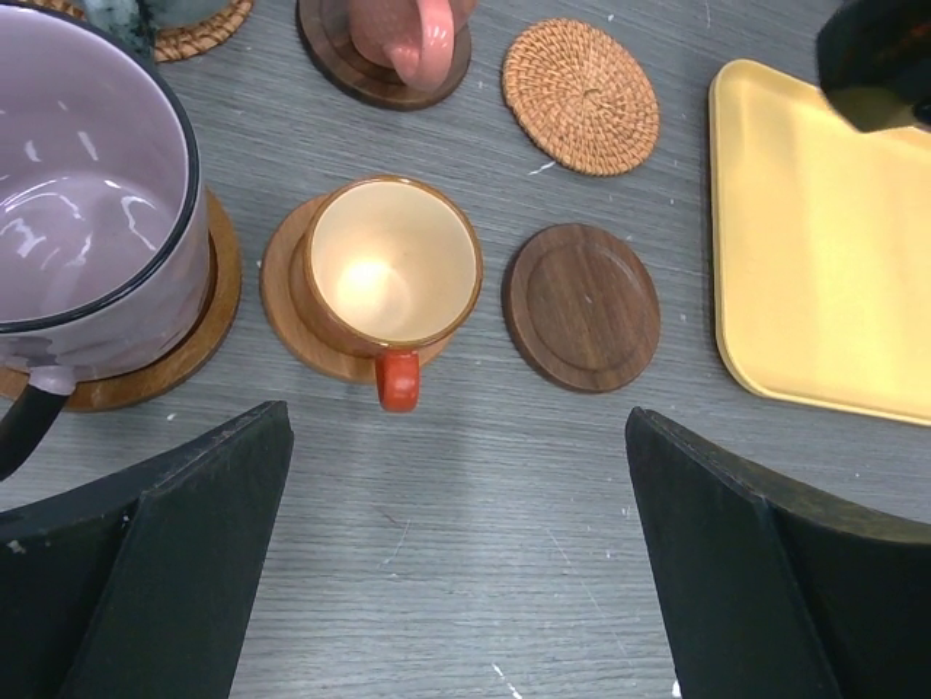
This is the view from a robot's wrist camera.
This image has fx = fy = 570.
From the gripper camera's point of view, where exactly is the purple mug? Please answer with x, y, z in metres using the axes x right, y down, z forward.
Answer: (-0.137, -0.041, 0.215)
